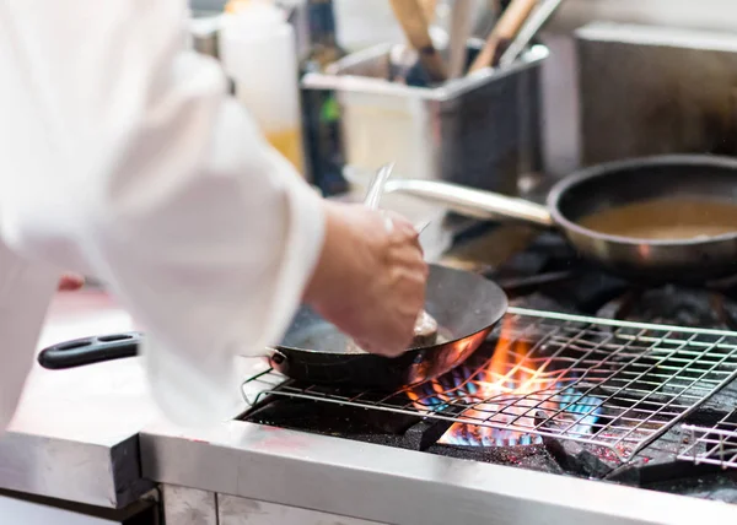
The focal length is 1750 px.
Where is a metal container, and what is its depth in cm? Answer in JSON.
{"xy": [440, 120], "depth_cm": 201.2}
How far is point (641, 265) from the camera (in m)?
1.77
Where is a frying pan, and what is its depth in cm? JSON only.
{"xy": [333, 350], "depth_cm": 171.9}
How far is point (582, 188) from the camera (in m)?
1.95
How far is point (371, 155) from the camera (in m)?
2.10
